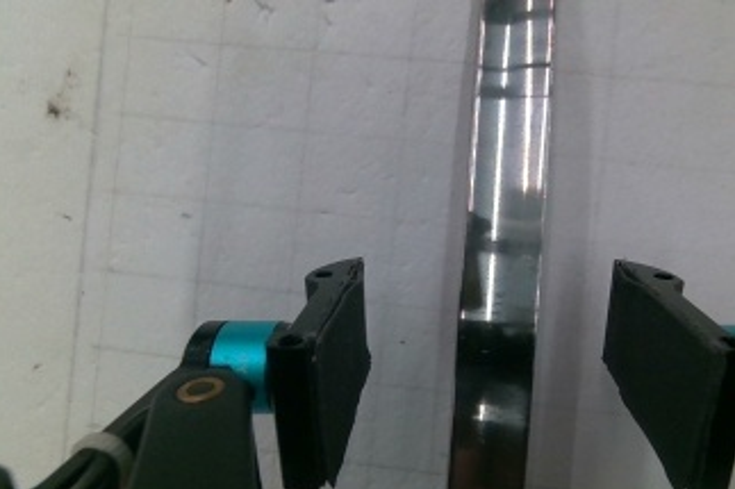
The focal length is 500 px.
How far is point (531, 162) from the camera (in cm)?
9.1
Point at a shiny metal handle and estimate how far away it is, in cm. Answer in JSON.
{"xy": [504, 228], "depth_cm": 8.9}
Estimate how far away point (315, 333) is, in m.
0.070
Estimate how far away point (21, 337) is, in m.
0.126
